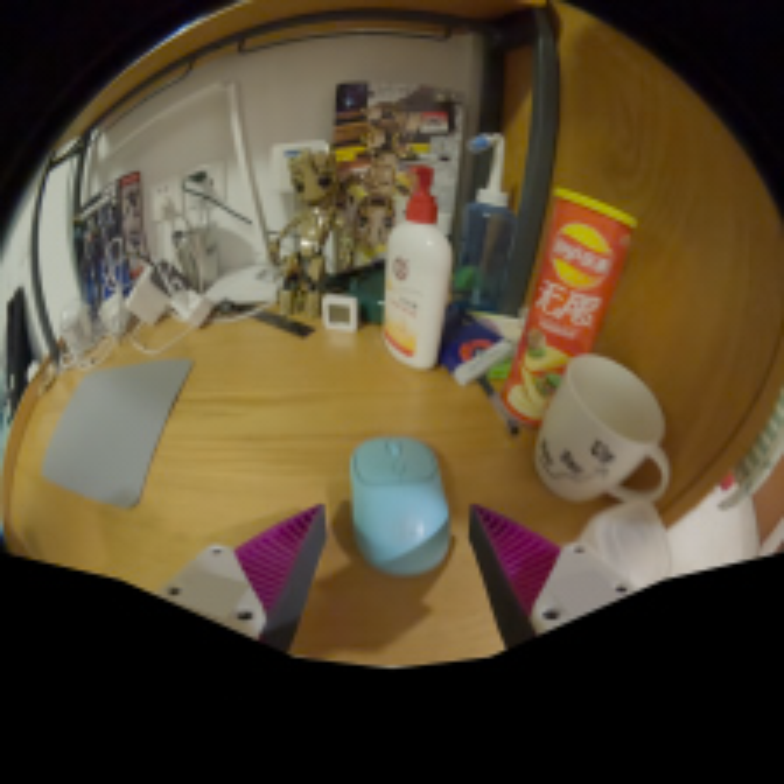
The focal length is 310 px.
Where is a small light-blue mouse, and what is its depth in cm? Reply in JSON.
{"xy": [400, 512], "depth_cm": 17.4}
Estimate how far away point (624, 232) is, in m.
0.139
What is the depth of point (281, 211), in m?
0.444
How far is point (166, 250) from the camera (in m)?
0.434
